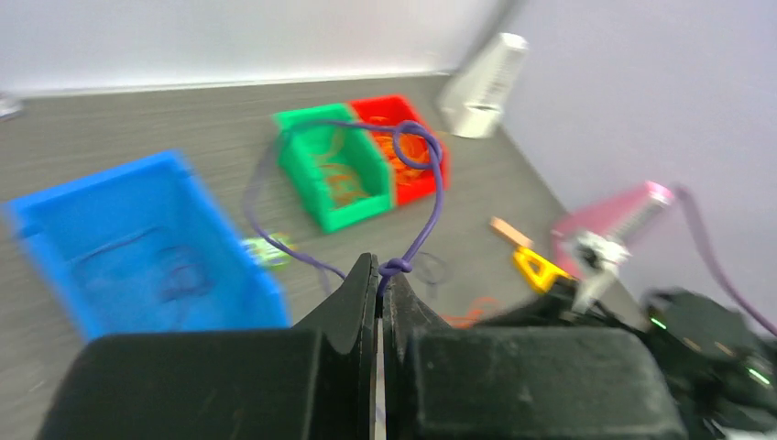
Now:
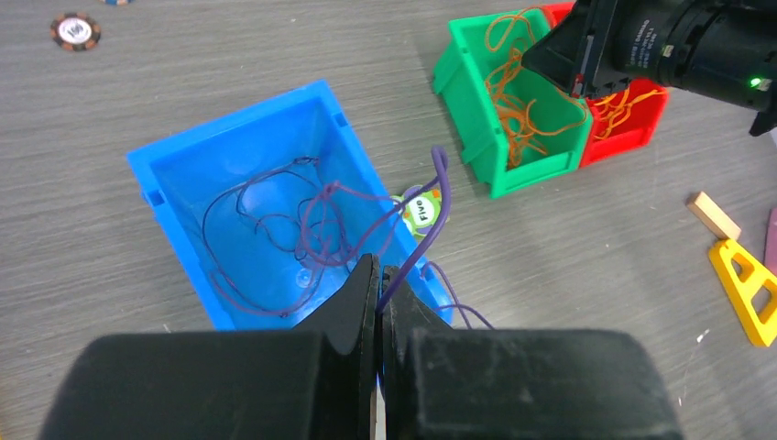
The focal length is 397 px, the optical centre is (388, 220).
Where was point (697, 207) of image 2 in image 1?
[495, 228]
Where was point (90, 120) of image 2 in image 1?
out of view
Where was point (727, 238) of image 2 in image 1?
[520, 246]
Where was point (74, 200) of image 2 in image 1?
out of view
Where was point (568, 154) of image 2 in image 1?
[383, 196]
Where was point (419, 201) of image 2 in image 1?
[267, 239]
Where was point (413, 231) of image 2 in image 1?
[267, 262]
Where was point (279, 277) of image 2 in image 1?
[148, 312]
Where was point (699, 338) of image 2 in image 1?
hidden
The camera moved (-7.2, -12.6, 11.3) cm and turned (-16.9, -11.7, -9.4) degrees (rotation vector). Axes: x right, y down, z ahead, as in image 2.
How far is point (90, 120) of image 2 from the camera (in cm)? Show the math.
Same point in image 1: out of view, so can't triangulate
Depth ≈ 36.5 cm
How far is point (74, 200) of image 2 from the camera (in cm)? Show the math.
Same point in image 1: out of view, so can't triangulate
Depth ≈ 34.7 cm
